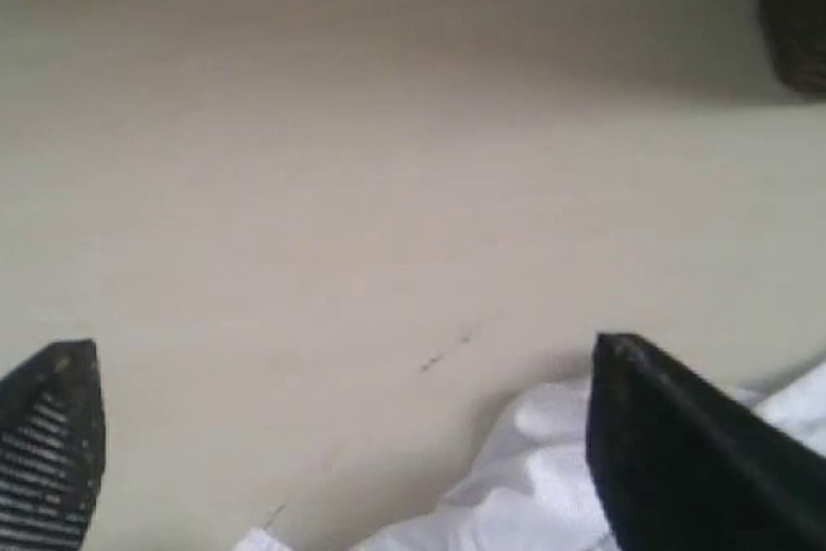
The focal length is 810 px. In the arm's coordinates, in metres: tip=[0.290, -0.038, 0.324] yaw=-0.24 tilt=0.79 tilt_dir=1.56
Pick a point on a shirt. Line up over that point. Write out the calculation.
Shirt: at (522, 538)
Where the gripper would land: (481, 489)
Error right in the image ≈ 0.019 m
Error up in the image ≈ -0.022 m
Image right, in the arm's axes = (cos(yaw), sin(yaw)) = (cos(-0.24), sin(-0.24)) = (0.971, -0.238)
Image up, in the arm's axes = (-sin(yaw), cos(yaw)) = (0.238, 0.971)
Move = error right × image right + error up × image up = 0.019 × (0.971, -0.238) + (-0.022) × (0.238, 0.971) = (0.013, -0.026) m
Target = tip + move = (0.290, -0.038) + (0.013, -0.026) = (0.303, -0.064) m
Distance to move = √(0.013² + (-0.026)²) = 0.029 m
Lined up before the move (within 0.02 m)? 0.029 ≥ 0.02, so no
